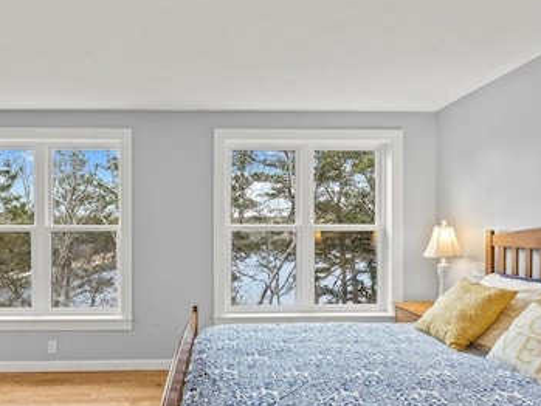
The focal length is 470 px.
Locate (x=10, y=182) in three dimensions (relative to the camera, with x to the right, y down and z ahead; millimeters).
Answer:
(-2393, -189, 4127)

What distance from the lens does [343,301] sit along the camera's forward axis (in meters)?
4.38

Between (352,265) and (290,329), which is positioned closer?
(290,329)

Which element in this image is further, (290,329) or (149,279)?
(149,279)

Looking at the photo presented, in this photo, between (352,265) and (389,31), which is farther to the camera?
(352,265)

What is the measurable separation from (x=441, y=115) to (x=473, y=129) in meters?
0.57

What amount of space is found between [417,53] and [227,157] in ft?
6.07

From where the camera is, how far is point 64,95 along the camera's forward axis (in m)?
3.58

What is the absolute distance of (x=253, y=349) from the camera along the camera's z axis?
236cm

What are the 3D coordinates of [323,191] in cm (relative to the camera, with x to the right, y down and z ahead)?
(48, -10, 444)

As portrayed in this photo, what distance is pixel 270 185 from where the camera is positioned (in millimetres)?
4373

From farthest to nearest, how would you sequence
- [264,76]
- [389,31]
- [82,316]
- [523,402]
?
[82,316] → [264,76] → [389,31] → [523,402]

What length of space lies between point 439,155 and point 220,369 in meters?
3.10

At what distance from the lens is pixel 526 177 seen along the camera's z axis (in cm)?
317

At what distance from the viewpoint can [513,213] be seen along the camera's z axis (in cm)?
329

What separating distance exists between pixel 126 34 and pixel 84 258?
2.32 metres

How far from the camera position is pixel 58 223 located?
4130mm

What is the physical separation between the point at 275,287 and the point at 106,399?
5.72 feet

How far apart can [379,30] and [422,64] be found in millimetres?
678

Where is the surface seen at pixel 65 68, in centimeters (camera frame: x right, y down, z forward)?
(-134, -87, 300)

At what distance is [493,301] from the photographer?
2564 millimetres

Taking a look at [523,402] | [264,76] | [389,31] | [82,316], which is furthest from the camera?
[82,316]

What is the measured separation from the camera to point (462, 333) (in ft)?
8.22
